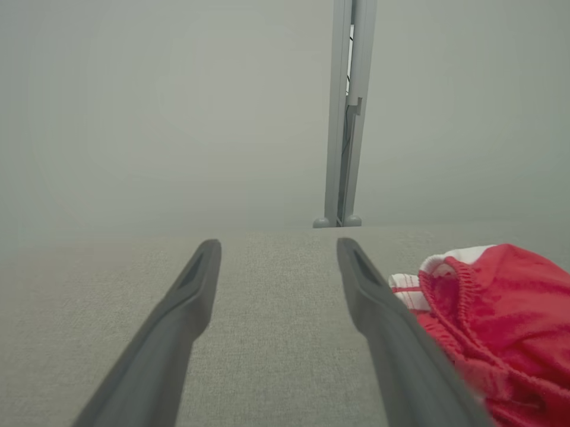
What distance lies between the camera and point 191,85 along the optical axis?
0.604m

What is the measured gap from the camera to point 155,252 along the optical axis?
14.03 inches

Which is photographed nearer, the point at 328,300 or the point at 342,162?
the point at 328,300

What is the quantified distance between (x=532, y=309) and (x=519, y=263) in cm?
5.5

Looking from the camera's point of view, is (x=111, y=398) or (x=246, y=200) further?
(x=246, y=200)

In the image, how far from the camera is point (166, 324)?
6.6 cm

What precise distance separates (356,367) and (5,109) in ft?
2.764

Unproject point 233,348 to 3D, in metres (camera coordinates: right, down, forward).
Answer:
(-0.040, 0.103, 0.217)

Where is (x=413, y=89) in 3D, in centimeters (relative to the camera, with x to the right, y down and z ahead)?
(27.0, -26.1, 61.9)

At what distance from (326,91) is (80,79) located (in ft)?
1.664

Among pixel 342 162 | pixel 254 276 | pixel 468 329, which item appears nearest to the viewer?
pixel 468 329

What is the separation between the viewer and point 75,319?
25.2 centimetres

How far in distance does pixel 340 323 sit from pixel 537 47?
2.388 ft

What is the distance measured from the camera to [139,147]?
647 mm

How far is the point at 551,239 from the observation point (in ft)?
1.155

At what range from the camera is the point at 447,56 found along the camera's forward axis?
595 mm

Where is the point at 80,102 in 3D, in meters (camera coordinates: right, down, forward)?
(-0.433, -0.236, 0.611)

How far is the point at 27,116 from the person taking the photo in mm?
617

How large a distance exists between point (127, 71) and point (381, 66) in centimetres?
51.7

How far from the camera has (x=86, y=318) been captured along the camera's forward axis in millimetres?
253

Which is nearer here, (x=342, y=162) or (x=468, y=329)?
(x=468, y=329)

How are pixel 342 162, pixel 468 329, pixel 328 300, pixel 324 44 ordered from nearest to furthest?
pixel 468 329, pixel 328 300, pixel 324 44, pixel 342 162

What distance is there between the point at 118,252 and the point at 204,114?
1.214 ft
